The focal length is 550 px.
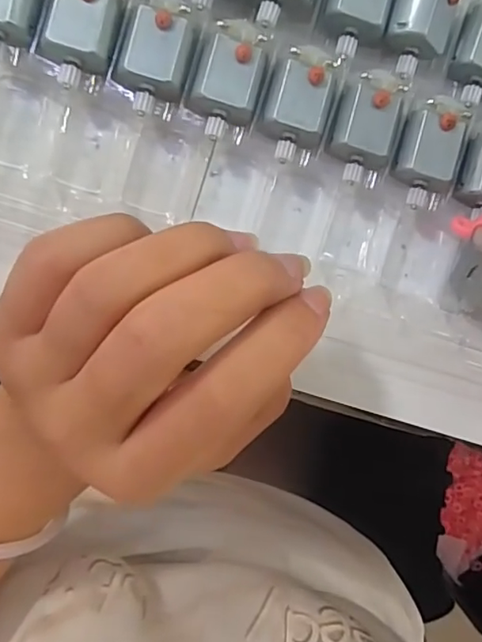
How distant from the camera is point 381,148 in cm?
16.2

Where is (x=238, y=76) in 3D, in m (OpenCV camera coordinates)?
(-0.001, -0.072, 0.157)

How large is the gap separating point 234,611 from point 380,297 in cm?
16.8

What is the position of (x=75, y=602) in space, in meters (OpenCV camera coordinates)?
(-0.070, 0.119, 0.247)

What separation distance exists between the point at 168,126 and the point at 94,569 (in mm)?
201

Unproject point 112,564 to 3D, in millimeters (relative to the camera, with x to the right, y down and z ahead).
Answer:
(-59, 113, 270)

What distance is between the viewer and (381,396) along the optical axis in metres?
0.194

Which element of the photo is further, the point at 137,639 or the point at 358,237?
the point at 137,639

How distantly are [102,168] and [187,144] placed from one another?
28mm

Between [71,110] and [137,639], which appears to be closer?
[71,110]

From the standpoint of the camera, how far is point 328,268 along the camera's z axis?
184mm

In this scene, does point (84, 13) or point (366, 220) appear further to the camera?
point (366, 220)

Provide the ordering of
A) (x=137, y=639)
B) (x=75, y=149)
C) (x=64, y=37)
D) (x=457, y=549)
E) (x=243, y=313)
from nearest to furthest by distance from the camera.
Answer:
(x=243, y=313), (x=64, y=37), (x=75, y=149), (x=137, y=639), (x=457, y=549)

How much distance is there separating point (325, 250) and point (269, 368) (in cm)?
6.8

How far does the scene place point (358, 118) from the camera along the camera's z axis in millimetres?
161

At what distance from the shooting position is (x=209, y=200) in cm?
17.9

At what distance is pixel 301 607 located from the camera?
0.273 meters

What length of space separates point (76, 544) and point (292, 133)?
23.8cm

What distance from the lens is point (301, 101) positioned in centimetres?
15.9

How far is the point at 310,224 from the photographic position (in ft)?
0.593

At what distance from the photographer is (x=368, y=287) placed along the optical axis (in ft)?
0.611

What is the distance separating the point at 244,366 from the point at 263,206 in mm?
73

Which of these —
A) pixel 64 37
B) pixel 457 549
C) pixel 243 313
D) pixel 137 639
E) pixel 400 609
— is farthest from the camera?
pixel 457 549
